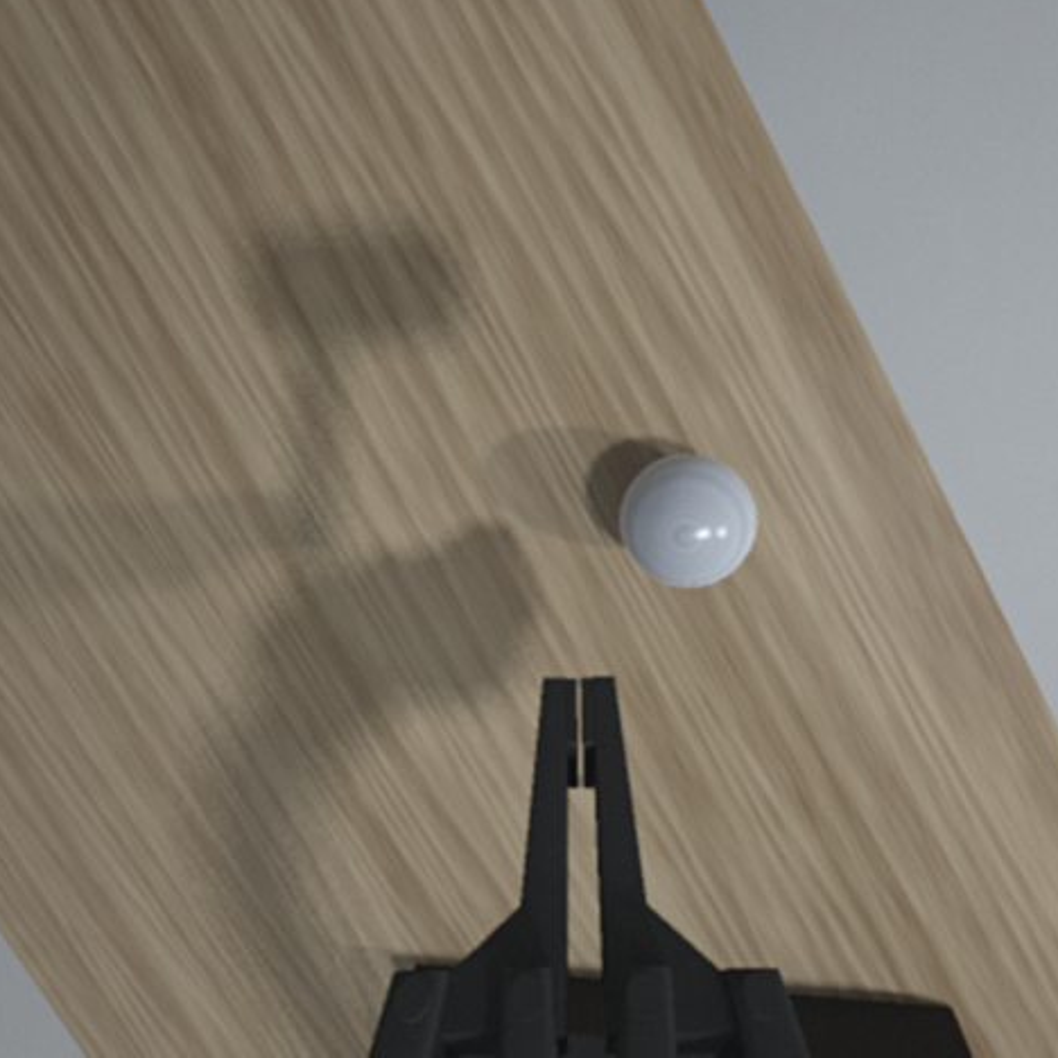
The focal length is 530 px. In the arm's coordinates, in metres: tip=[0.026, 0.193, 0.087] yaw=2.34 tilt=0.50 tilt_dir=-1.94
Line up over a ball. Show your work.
Ball: at (688, 521)
Spot straight below the gripper: (623, 585)
Error right in the picture ~ 0.022 m
Error up in the picture ~ 0.033 m
Picture right, in the arm's axes = (cos(yaw), sin(yaw)) = (cos(2.34), sin(2.34)) = (-0.696, 0.718)
Picture up, in the arm's axes = (-sin(yaw), cos(yaw)) = (-0.718, -0.696)
Move = error right * picture right + error up * picture up = 0.022 * (-0.696, 0.718) + 0.033 * (-0.718, -0.696) = (-0.039, -0.007) m
Goal = tip + move = (0.026, 0.193) + (-0.039, -0.007) = (-0.013, 0.186) m
Distance to move = sqrt((-0.039)**2 + (-0.007)**2) = 0.040 m
Lined up before moving (within 0.02 m)? 0.040 >= 0.02, so no
